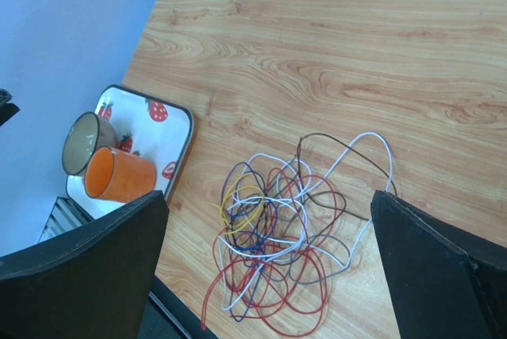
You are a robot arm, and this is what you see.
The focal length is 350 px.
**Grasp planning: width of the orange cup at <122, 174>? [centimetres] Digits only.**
7.9

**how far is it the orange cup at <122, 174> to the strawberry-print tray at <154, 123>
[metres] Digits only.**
0.138

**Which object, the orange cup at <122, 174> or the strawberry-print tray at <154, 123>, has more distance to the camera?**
strawberry-print tray

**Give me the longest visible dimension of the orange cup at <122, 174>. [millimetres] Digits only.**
119

